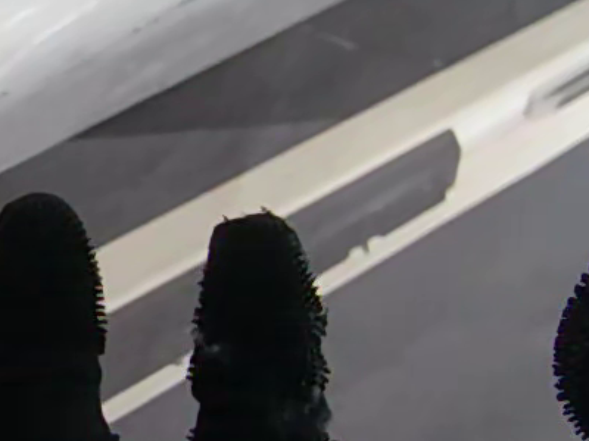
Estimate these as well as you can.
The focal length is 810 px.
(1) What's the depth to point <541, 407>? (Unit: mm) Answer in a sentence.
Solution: Seen from the camera, point <541, 407> lies at a depth of 677 mm.
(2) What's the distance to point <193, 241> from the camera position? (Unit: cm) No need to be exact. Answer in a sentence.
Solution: Point <193, 241> has a depth from the camera of 55 cm.
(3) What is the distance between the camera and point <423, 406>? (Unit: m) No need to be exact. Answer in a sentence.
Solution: The range from the camera to point <423, 406> is 0.63 m.
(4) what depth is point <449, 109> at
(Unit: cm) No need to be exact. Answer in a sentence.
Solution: In this image, the depth of point <449, 109> is roughly 68 cm.
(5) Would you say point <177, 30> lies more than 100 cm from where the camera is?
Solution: nope
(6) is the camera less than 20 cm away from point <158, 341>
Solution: nope
